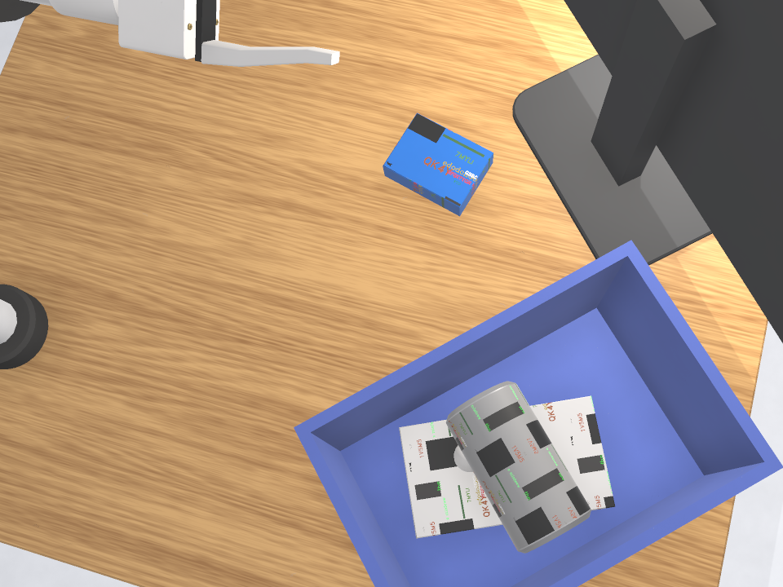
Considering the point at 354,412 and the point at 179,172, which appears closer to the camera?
the point at 354,412

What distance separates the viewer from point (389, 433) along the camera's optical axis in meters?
0.83

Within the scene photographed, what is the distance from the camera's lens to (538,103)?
89.7cm

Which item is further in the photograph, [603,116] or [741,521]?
[741,521]

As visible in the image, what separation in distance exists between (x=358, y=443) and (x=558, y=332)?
218 mm

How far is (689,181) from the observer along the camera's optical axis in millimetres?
772

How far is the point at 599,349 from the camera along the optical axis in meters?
0.83

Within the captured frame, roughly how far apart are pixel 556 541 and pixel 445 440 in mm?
144

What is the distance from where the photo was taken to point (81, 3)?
0.69 metres

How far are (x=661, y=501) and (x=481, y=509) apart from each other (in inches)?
6.53

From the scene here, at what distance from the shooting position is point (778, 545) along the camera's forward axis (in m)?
1.48

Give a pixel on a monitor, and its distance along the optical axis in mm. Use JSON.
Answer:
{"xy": [683, 107], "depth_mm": 716}

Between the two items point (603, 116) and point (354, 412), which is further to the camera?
point (603, 116)

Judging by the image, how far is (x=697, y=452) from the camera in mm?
777

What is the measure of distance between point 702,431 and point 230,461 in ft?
1.41

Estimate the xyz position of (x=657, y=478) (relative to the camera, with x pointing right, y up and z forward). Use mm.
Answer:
(242, -169, 799)

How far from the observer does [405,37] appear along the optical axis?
94.0 centimetres

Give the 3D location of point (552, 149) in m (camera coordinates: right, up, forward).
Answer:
(0.162, 0.145, 0.883)
